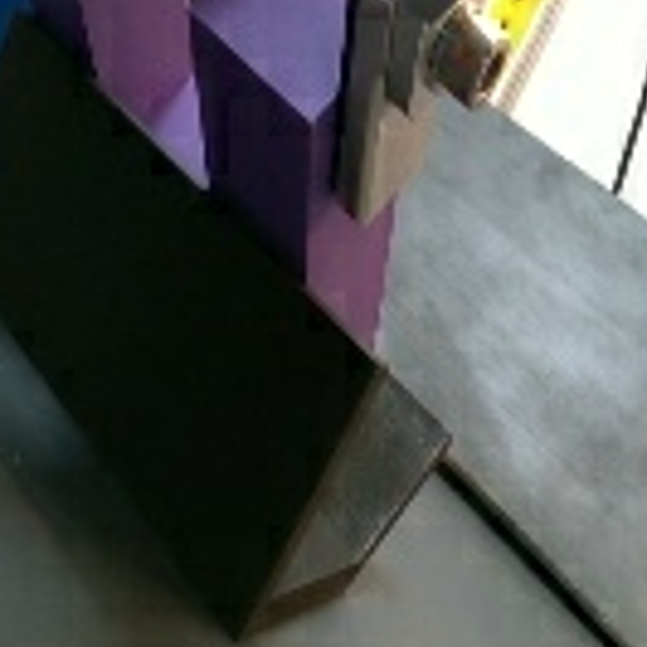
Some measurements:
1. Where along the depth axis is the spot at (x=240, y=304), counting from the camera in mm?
152 millimeters.
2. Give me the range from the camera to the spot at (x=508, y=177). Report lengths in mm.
The camera is 471 millimeters from the spot at (x=508, y=177).
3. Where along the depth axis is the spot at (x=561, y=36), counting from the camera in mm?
Around 576 millimeters.
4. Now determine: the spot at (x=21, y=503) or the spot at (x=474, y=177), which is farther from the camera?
That would be the spot at (x=474, y=177).
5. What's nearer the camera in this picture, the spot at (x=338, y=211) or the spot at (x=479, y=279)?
The spot at (x=338, y=211) is closest.
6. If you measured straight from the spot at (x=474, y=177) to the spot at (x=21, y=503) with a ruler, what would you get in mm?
Estimated: 377 millimeters.
